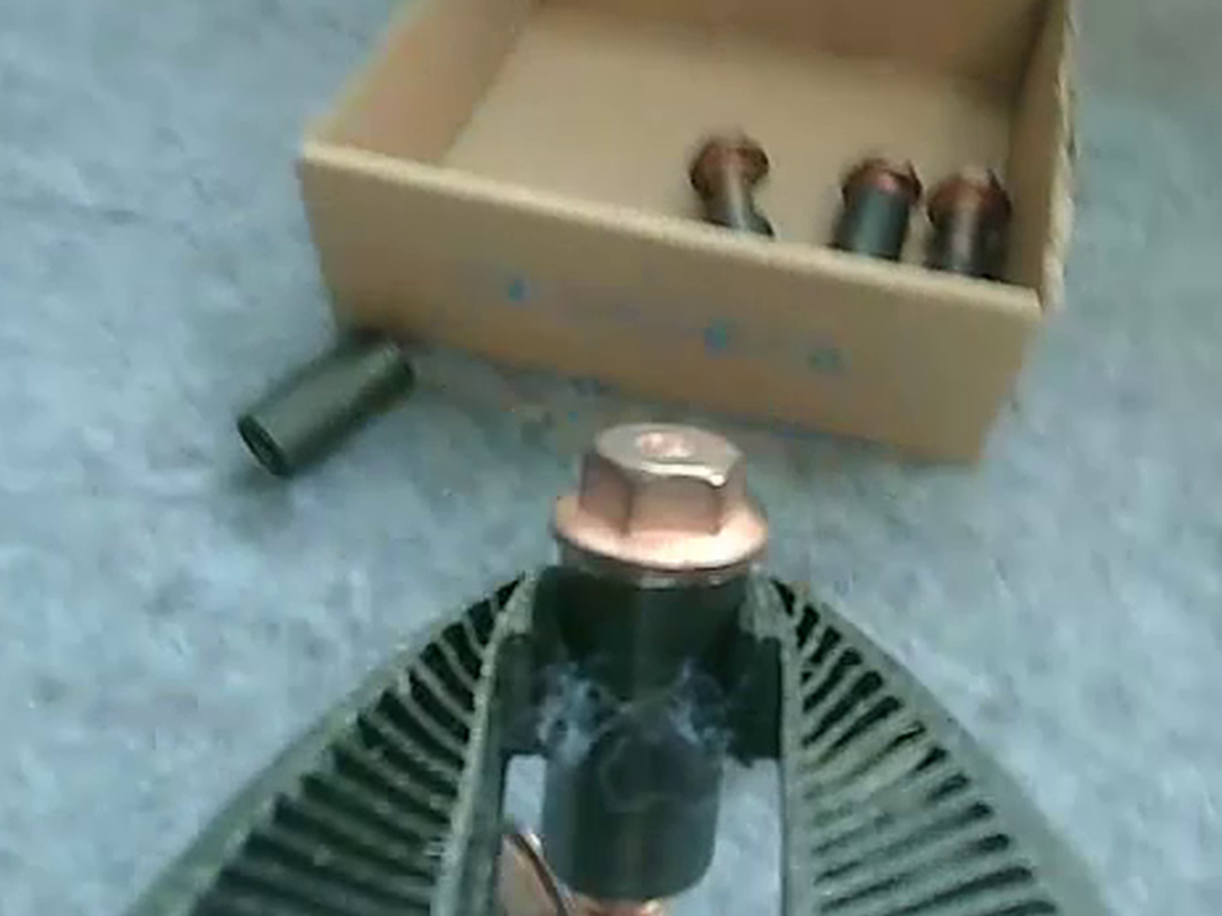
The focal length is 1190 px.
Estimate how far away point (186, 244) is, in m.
0.298
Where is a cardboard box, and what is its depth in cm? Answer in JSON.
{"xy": [632, 320], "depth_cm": 25.2}
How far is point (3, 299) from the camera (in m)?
0.282
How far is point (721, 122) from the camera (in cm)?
33.2
